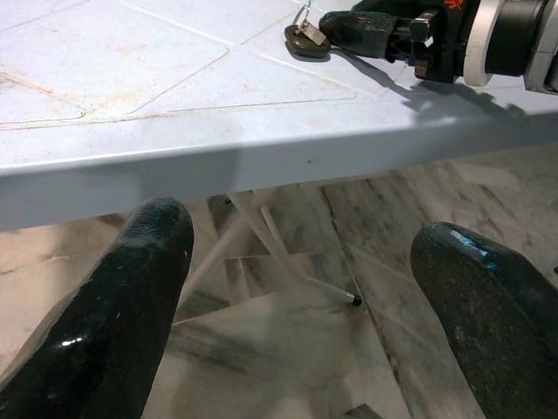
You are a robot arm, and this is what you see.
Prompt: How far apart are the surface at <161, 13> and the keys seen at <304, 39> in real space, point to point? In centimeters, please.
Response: Approx. 11.0 cm.

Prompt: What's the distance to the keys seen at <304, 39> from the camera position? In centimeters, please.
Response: Approx. 26.3 cm.

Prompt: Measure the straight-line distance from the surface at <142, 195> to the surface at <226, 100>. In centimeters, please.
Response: Approx. 7.6 cm.

